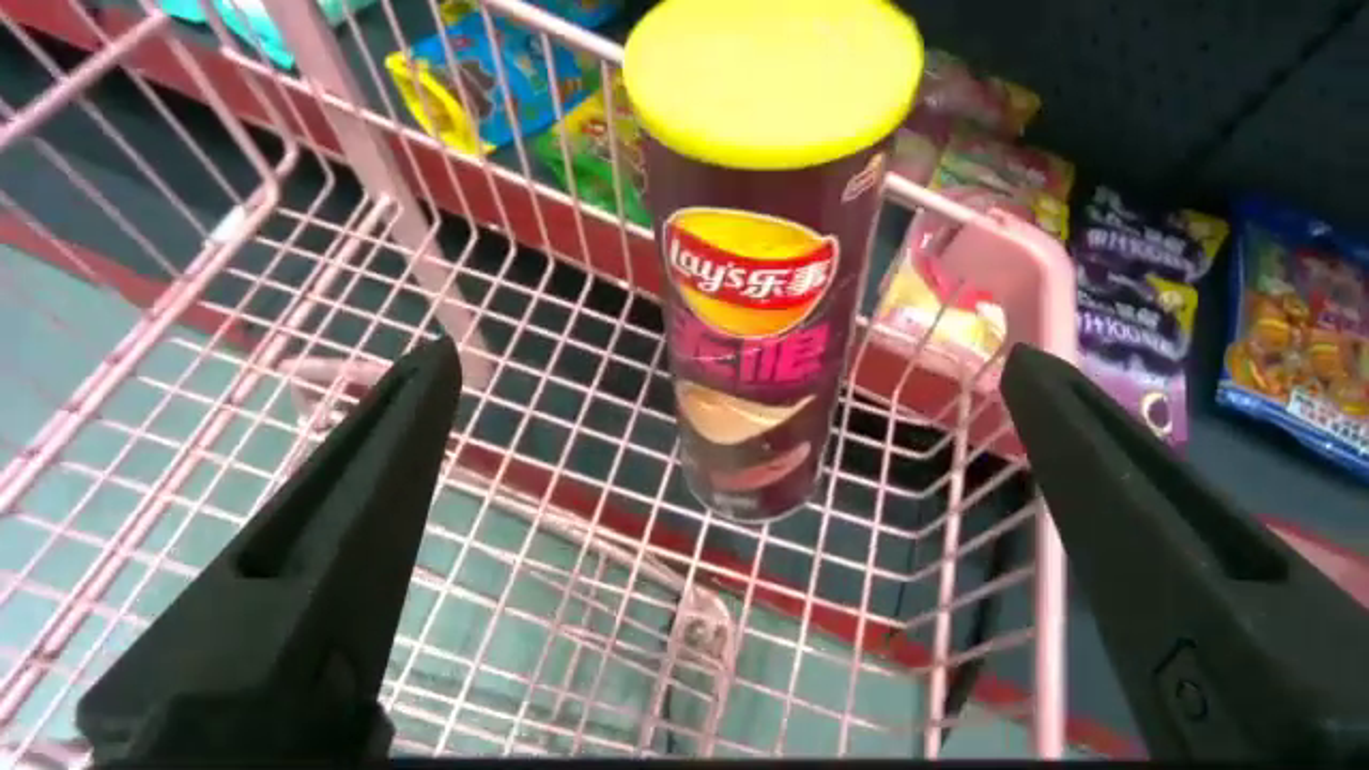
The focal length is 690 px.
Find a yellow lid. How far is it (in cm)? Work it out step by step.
Position in the image: (773, 82)
Edges: (625, 84), (916, 84)
Span in pixels = 916 - 625 = 291 px
Physical span ~ 6.5 cm
Depth = focal length * physical span / span in pixels = 690 * 6.5 / 291 = 15.4 cm
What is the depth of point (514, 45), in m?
0.567
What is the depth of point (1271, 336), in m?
0.511
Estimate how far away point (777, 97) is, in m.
0.154
